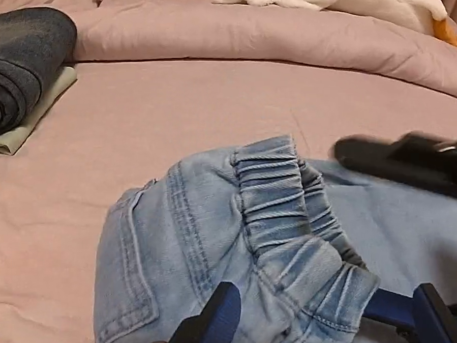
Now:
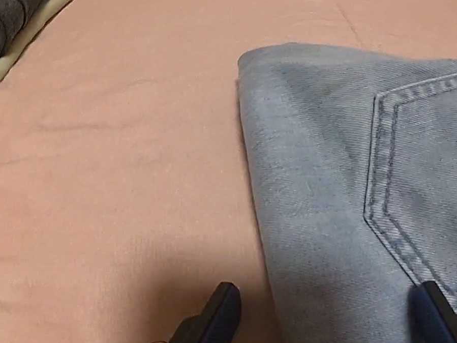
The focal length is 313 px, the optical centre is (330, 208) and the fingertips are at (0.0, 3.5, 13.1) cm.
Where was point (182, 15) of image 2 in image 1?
[171, 116]
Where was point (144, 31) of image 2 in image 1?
[142, 127]
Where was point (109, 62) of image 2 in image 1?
[117, 153]
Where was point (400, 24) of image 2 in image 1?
[338, 125]
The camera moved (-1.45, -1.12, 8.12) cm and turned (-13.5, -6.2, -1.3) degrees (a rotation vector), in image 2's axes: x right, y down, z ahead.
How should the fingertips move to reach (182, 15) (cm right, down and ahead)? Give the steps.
Match in image 1: (171, 116)
Lens distortion: too large to triangulate
Depth ≈ 20.3 cm
Right of the camera ≈ -12.4 cm
Down from the camera ≈ -16.1 cm
Offset = (right, down, depth) - fingertips = (-12.4, -16.1, 20.3) - (0.0, 3.5, 13.1) = (-12.4, -19.6, 7.2) cm
Between the fingers? no
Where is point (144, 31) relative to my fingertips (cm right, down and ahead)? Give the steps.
Match in image 1: (142, 127)
Lens distortion: too large to triangulate
Depth ≈ 18.6 cm
Right of the camera ≈ -14.8 cm
Down from the camera ≈ -14.1 cm
Offset = (right, down, depth) - fingertips = (-14.8, -14.1, 18.6) - (0.0, 3.5, 13.1) = (-14.8, -17.6, 5.5) cm
Between the fingers? no
